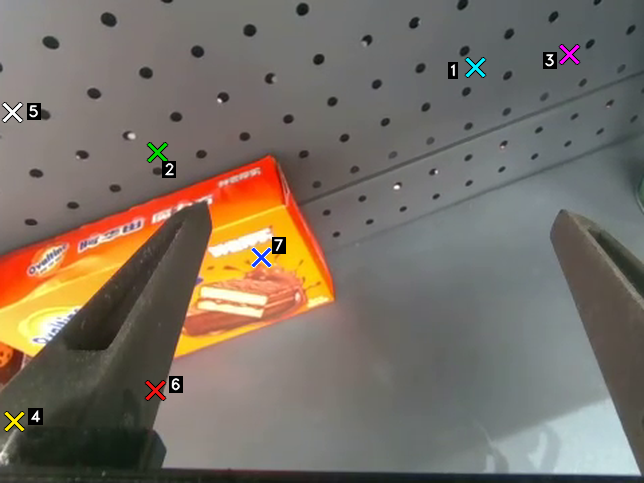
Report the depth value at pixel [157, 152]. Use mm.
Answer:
222mm
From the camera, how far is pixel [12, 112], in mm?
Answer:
191mm
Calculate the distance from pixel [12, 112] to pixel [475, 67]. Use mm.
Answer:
220mm
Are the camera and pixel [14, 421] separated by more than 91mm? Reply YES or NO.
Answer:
NO
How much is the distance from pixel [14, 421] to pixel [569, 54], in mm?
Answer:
285mm
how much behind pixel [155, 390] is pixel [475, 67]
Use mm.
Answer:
137mm
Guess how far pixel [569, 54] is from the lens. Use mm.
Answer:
239mm
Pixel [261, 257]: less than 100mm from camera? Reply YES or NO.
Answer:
NO
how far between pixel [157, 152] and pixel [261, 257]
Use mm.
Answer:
74mm
